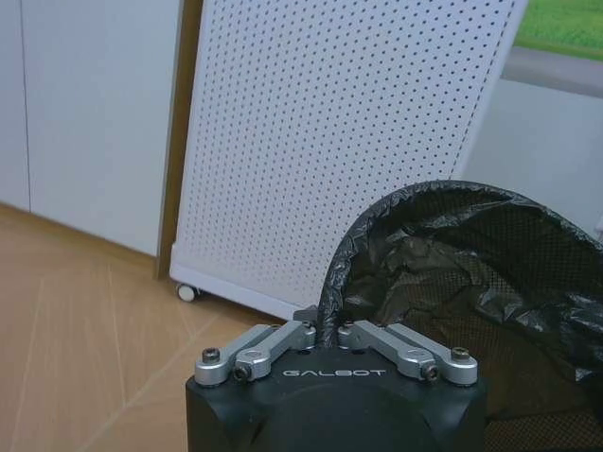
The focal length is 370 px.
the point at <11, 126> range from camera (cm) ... 93.9
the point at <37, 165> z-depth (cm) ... 95.0
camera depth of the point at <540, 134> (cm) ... 104.9
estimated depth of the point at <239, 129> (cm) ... 74.2
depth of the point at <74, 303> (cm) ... 81.3
